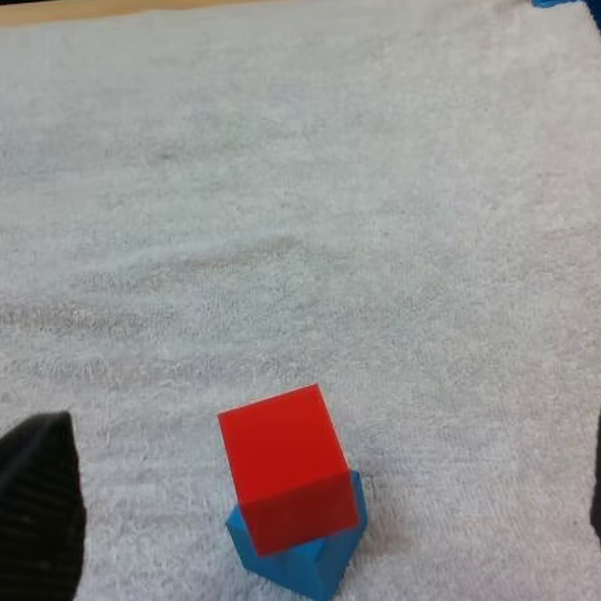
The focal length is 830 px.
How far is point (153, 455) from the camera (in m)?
0.379
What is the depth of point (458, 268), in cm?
43.3
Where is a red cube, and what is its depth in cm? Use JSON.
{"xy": [290, 474], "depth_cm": 28.1}
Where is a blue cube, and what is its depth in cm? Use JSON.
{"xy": [309, 567], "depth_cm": 30.3}
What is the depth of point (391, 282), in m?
0.432
